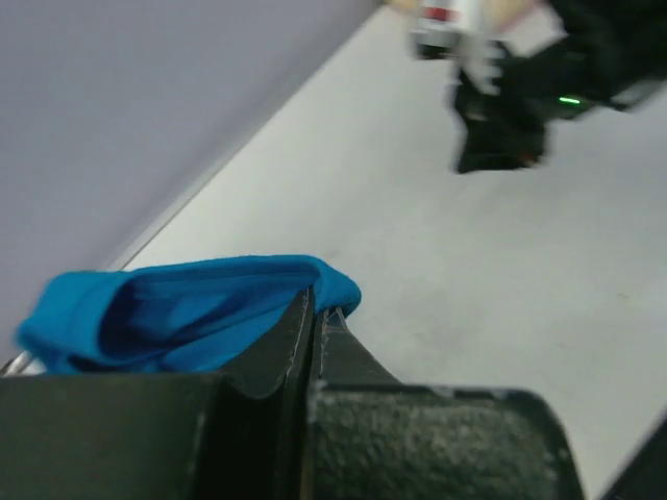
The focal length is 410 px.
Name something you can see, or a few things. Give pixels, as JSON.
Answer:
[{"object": "blue cloth", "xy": [188, 313]}]

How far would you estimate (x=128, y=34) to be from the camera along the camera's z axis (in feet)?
1.580

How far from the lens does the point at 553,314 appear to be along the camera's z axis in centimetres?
52.2

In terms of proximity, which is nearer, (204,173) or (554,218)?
(554,218)

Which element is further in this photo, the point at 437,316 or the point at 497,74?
the point at 437,316

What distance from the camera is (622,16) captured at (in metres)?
0.235

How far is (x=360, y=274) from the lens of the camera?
58.9 centimetres

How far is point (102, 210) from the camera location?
2.051 ft

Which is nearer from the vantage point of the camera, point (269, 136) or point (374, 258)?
point (374, 258)

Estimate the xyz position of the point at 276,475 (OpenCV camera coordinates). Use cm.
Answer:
(-0.9, 3.5, 6.5)

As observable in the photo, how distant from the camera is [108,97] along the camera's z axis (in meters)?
0.514

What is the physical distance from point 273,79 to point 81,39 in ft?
1.021

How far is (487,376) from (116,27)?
612mm

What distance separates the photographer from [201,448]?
3.4 cm

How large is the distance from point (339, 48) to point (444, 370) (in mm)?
561

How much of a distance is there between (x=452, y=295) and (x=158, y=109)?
0.486 metres

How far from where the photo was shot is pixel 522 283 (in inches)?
21.27

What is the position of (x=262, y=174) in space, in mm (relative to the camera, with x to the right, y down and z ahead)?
(-113, -131, 671)
